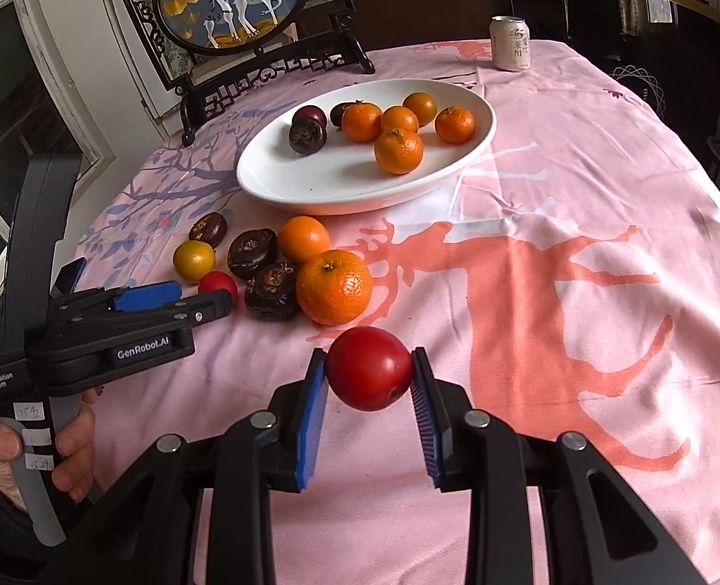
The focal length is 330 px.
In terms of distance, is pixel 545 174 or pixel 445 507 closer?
pixel 445 507

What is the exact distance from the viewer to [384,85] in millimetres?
350

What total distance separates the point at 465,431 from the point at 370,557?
91 mm

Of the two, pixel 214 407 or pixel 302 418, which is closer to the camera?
pixel 302 418

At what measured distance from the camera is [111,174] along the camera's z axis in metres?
1.04

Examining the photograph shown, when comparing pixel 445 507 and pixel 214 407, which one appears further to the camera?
pixel 214 407

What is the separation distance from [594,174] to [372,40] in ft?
3.78

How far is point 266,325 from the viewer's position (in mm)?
212

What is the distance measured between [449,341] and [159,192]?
0.47 m

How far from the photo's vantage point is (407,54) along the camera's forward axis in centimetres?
52.7

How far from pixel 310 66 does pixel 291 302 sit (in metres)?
0.56

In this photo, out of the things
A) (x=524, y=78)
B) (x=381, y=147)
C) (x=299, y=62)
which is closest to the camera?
(x=381, y=147)

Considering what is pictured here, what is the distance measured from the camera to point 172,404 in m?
0.19

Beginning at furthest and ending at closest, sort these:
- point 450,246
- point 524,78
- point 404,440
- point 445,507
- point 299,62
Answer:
1. point 299,62
2. point 524,78
3. point 450,246
4. point 404,440
5. point 445,507

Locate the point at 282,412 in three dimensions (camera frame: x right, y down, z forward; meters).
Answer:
(-0.022, 0.033, 0.085)

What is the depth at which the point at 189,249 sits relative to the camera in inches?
9.56

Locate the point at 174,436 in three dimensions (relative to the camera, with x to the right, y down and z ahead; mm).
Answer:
(-48, 37, 68)

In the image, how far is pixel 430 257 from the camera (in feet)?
0.69

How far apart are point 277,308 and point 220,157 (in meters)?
0.34

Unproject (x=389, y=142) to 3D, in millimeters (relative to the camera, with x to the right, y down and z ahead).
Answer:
(23, -118, 238)

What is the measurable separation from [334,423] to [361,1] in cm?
133.4

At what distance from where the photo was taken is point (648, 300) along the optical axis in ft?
0.45

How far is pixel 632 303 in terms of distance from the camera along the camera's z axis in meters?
0.14
